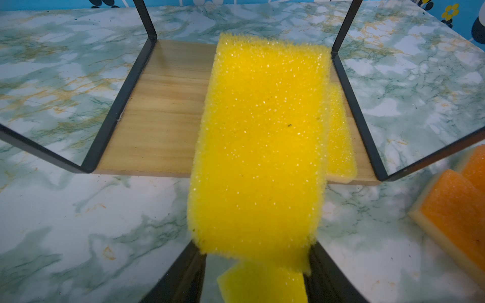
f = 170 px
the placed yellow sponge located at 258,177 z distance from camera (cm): 8.3
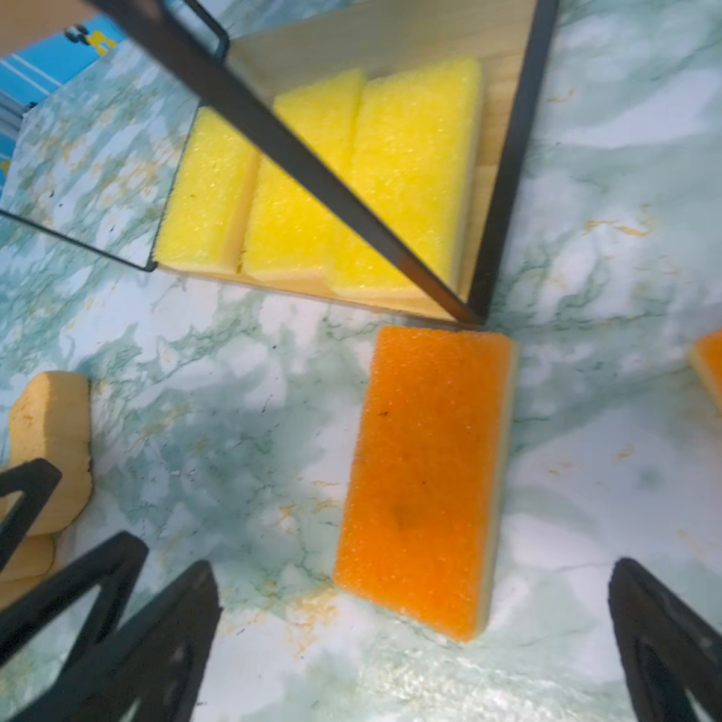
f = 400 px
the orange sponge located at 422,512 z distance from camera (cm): 17.6
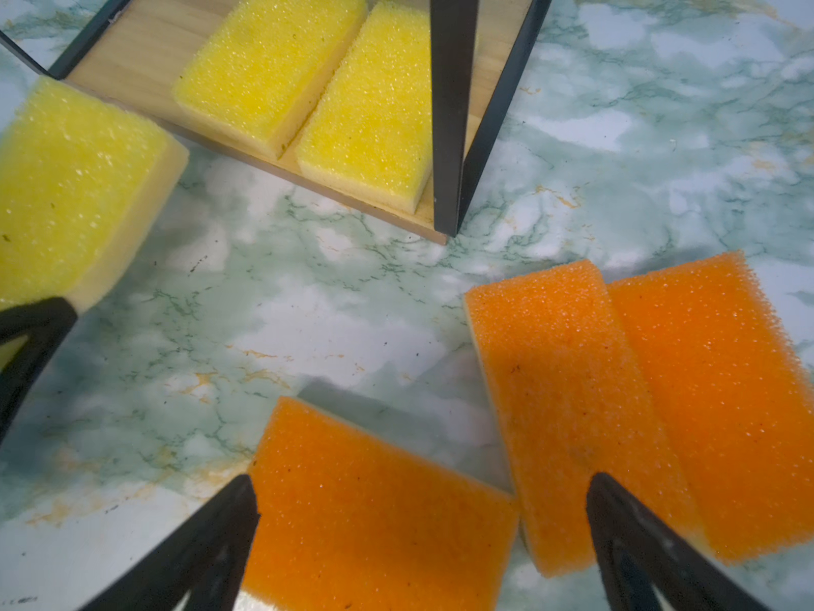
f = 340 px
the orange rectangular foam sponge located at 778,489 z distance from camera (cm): 14.0
